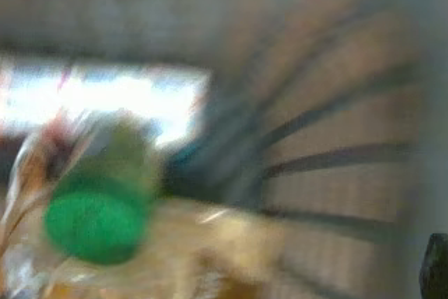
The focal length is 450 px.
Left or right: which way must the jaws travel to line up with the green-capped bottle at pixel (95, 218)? left
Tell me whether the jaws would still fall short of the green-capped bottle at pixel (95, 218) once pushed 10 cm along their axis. yes
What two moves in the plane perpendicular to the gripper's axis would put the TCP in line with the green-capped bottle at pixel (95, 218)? left by 6.2 cm, down by 12.3 cm
